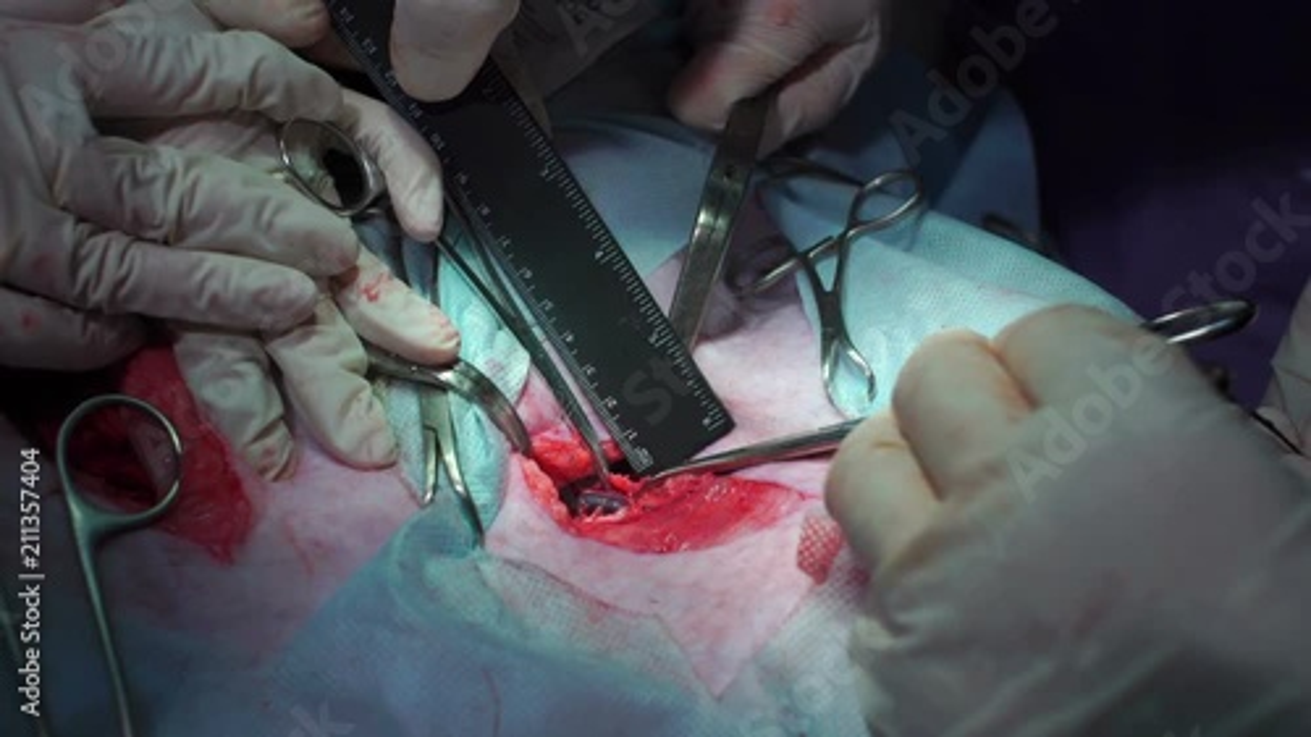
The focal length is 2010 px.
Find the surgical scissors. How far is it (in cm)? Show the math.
Pixel: (829, 436)
Endpoints: (599, 499), (1254, 310)
Apparent size = √((1254 - 599)² + (499 - 310)²) = 682 px
True size ≈ 17.5 cm
Depth = focal length · true size / apparent size = 2010 · 17.5 / 682 = 51.6 cm
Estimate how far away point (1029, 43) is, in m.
0.706
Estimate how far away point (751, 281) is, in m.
0.603
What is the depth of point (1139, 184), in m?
0.688
